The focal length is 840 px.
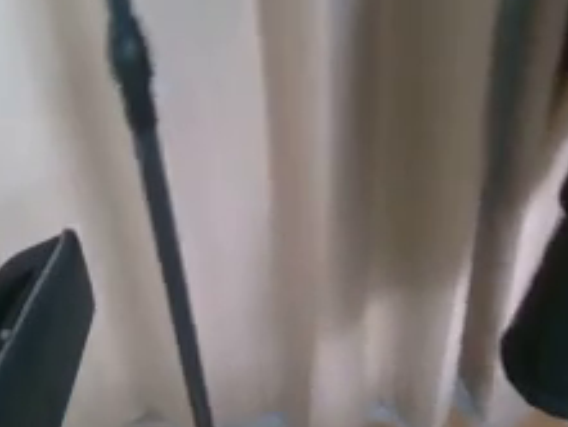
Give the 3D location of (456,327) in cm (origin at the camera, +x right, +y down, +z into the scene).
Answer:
(25.0, 16.6, 119.9)

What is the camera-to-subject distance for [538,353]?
0.570 meters

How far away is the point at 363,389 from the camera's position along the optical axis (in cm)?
133.6

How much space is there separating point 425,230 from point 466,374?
332 mm

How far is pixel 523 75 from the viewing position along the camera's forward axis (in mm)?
948

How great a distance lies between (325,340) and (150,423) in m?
0.429

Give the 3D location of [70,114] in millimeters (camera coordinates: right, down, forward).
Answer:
(-239, -109, 987)

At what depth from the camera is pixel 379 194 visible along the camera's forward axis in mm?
1103

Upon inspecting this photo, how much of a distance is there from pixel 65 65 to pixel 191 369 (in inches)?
13.96

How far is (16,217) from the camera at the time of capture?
1065 millimetres

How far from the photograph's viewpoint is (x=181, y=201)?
1072 millimetres

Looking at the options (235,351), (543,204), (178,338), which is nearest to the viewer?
(178,338)

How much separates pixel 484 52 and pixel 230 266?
1.471 feet

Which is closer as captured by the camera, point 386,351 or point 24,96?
point 24,96

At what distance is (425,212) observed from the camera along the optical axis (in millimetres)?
1090

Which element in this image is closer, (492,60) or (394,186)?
(492,60)

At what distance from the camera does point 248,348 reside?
4.185ft

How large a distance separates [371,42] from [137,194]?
1.138 feet

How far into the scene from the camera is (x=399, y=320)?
4.095 feet

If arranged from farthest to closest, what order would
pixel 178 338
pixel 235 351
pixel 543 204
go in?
1. pixel 235 351
2. pixel 543 204
3. pixel 178 338

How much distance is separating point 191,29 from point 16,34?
0.178 m

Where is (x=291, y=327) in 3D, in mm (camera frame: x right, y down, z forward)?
(13, 165, 1202)
